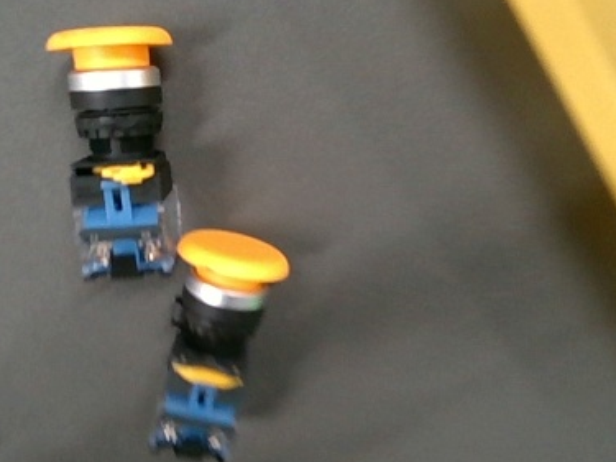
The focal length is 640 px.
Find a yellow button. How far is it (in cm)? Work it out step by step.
Position in the image: (229, 258)
Edge pixels: (177, 249), (288, 271)
Apparent size = √((288 - 177)² + (271 - 249)²) = 113 px
Real size ≈ 3.8 cm
Distance = focal length × real size / apparent size = 640 × 3.8 / 113 = 21.5 cm
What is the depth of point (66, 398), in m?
0.257
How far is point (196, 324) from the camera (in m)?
0.219
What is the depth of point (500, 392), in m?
0.254
